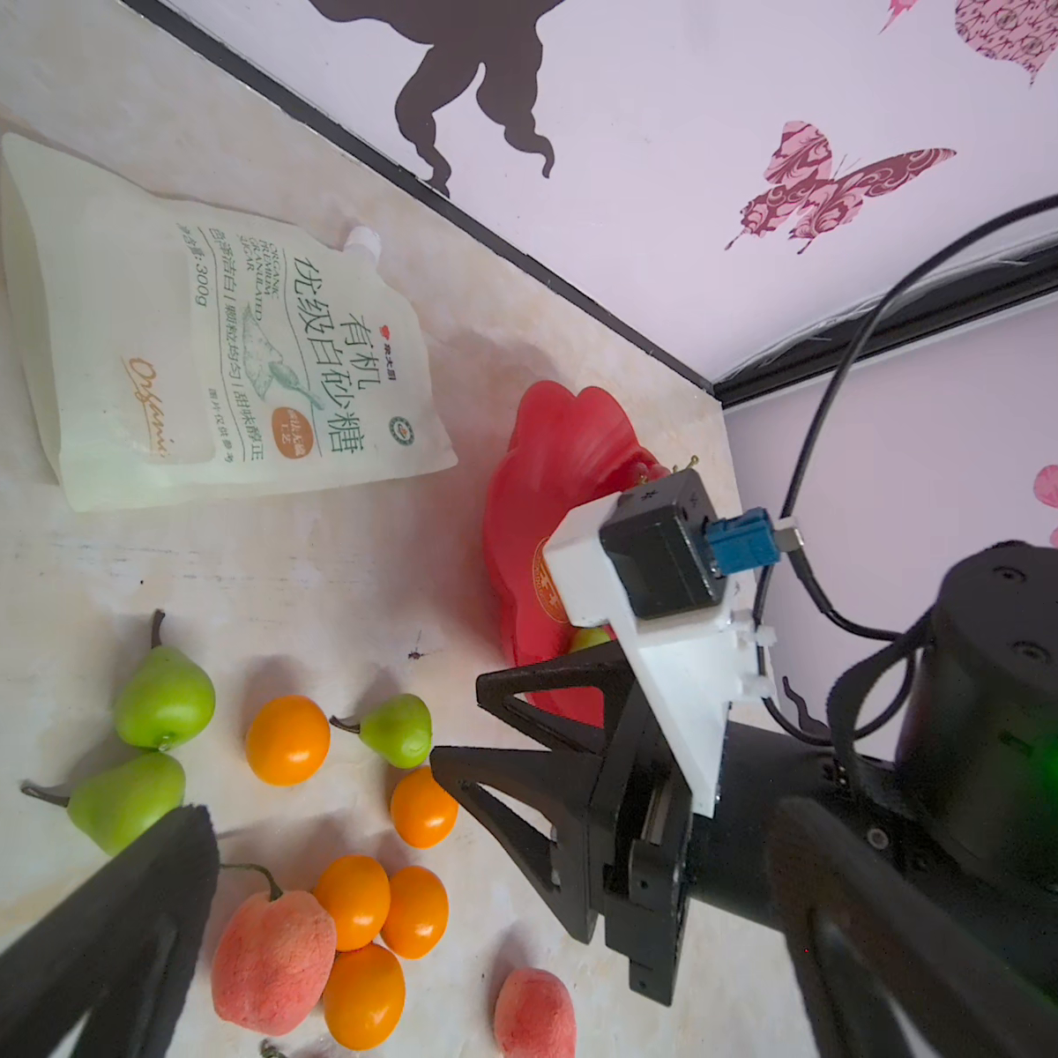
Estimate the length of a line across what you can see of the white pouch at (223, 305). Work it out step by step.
Real size ≈ 18.4 cm
Endpoints: (14, 326), (390, 289)
Size in pixels = √((390 − 14)² + (326 − 289)²) = 378 px
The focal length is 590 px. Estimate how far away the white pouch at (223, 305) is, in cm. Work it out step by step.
Distance from the camera = focal length × real size ÷ size in pixels = 590 × 18.4 ÷ 378 = 28.7 cm
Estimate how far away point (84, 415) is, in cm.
20.9
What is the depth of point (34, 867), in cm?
19.0
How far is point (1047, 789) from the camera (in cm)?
12.9
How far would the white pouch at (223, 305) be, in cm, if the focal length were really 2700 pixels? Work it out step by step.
Distance from the camera = focal length × real size ÷ size in pixels = 2700 × 18.4 ÷ 378 = 131.4 cm
